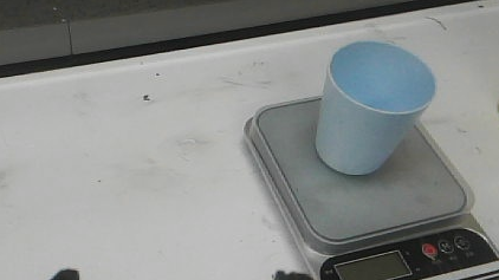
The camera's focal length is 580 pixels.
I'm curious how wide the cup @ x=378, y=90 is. 0.070 m
